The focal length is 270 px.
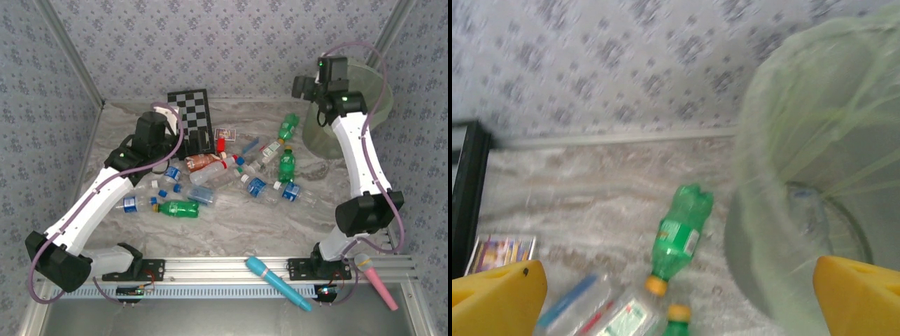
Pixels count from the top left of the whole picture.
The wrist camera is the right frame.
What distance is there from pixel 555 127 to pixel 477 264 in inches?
10.30

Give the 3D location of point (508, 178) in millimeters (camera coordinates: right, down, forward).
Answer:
(-298, 17, 479)

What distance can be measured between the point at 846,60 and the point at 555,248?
0.44 metres

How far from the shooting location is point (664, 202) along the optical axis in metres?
0.46

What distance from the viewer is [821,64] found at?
0.25 m

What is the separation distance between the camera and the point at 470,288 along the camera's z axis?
0.07 metres

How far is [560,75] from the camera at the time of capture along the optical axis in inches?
16.58

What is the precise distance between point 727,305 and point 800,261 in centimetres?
28.3

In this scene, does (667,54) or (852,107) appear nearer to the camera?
(852,107)

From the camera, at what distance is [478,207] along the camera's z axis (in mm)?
445

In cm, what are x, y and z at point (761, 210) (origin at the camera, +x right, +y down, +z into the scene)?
(4.9, 2.4, 15.7)

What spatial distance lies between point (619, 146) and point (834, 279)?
463 millimetres

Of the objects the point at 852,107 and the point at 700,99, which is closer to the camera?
the point at 852,107

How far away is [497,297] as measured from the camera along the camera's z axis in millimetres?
71

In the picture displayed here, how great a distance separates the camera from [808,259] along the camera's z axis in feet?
0.45

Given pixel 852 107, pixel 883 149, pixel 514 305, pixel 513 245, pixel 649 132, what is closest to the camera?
pixel 514 305

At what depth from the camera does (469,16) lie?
33.6 centimetres
